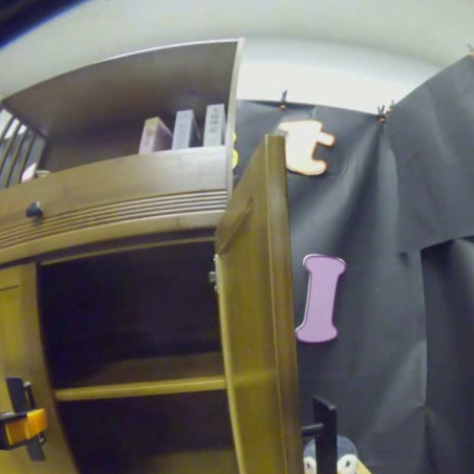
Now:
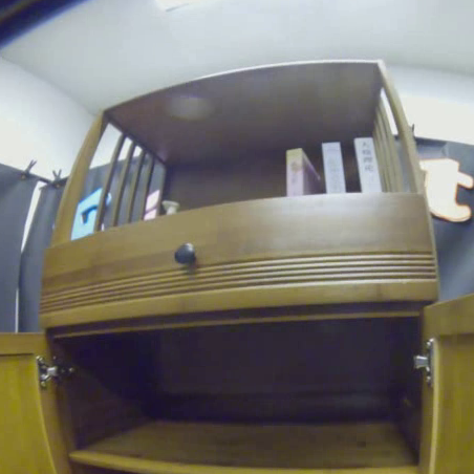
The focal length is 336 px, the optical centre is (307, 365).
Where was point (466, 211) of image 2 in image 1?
[321, 165]
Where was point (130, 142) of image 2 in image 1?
[17, 122]
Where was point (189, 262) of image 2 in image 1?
[36, 216]
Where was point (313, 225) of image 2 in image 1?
[137, 176]
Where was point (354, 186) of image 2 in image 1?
[197, 144]
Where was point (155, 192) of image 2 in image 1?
[33, 164]
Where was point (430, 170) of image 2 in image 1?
[291, 131]
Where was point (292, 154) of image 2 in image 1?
[149, 122]
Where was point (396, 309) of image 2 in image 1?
[194, 236]
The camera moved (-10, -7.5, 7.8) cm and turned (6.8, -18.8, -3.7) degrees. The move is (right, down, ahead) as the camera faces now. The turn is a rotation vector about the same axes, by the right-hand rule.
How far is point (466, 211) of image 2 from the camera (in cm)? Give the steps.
Match in image 1: (321, 165)
Lens distortion: too large to triangulate
Depth by eye ≈ 90.7 cm
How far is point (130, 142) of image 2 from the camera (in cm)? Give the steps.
Match in image 1: (17, 122)
Lens distortion: too large to triangulate
Depth by eye ≈ 58.9 cm
